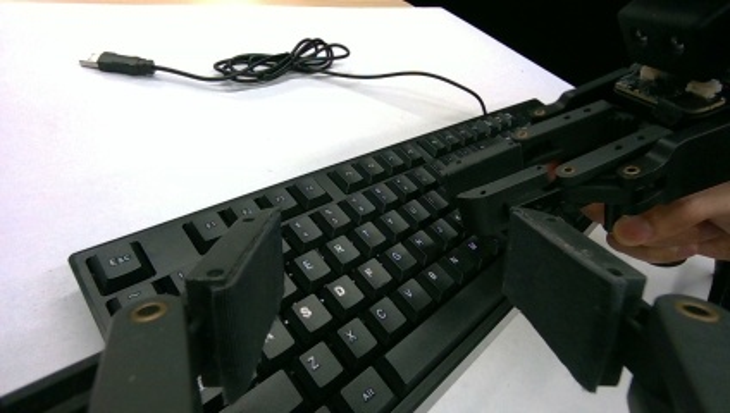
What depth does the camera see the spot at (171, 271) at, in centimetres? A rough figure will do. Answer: Somewhere near 15 cm.
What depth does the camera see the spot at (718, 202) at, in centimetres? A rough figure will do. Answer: Somewhere near 16 cm.
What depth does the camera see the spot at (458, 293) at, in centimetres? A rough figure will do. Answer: Somewhere near 19 cm.
